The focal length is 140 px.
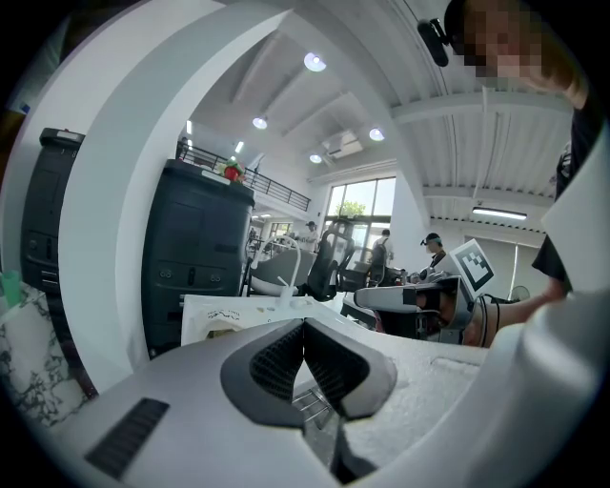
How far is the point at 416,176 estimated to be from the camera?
6.557 feet

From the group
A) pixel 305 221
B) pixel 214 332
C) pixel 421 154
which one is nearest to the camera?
pixel 214 332

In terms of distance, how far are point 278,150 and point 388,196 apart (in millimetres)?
5336

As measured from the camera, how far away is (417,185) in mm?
2195

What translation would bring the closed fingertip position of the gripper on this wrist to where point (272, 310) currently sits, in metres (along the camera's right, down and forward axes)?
(-0.156, 0.263, 0.541)

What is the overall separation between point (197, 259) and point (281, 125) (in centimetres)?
702.5

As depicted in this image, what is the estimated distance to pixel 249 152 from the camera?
5.560 metres

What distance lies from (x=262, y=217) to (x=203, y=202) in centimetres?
657.9

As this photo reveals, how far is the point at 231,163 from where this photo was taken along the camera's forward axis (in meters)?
0.592

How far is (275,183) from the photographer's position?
261.71 inches

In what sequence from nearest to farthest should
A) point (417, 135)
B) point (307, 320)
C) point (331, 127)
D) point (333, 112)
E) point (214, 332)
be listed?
point (307, 320), point (214, 332), point (417, 135), point (333, 112), point (331, 127)

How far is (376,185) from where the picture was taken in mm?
5464

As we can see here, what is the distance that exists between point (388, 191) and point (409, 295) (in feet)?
20.355

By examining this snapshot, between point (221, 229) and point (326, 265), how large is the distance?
1.024 m

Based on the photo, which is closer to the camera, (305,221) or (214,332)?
(214,332)

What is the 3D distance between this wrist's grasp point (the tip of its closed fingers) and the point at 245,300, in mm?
617

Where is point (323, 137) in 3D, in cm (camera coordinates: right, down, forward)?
(90.9, -471.2, 545.0)

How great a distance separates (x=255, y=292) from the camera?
1.030 meters

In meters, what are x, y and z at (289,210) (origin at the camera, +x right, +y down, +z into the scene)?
(-0.713, -1.809, 7.382)

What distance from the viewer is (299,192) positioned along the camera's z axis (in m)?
7.555

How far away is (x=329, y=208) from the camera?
7542 mm

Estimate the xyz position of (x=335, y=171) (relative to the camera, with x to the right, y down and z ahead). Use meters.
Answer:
(1.556, -3.578, 6.454)

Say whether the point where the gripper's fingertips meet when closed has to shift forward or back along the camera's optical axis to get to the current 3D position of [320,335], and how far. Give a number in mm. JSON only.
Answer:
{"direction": "back", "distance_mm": 25}

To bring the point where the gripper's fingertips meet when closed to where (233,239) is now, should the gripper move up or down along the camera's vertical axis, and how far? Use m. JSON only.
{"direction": "up", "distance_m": 0.079}

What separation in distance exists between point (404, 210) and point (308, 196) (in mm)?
5153

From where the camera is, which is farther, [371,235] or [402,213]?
[371,235]

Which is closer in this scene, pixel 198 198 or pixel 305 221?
pixel 198 198
